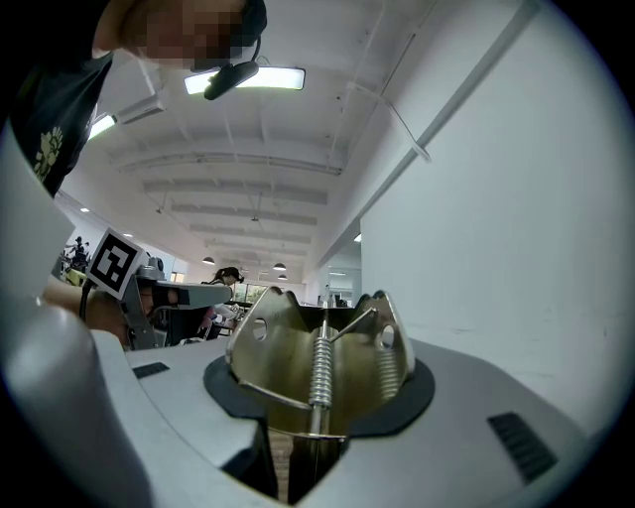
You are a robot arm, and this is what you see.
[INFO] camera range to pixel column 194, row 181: 306.0 cm.
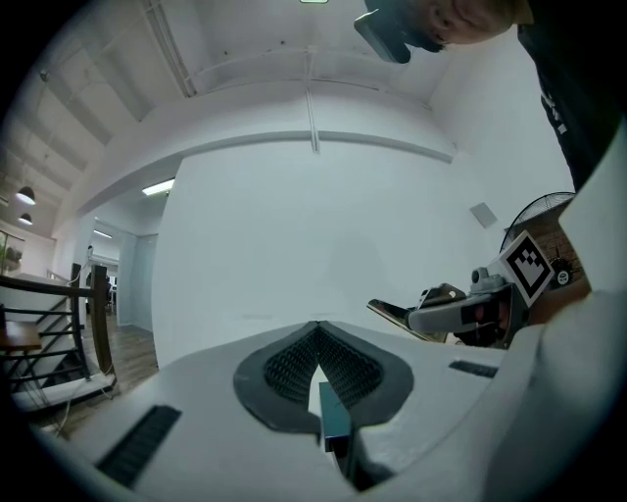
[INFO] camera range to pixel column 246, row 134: 82.1 cm.
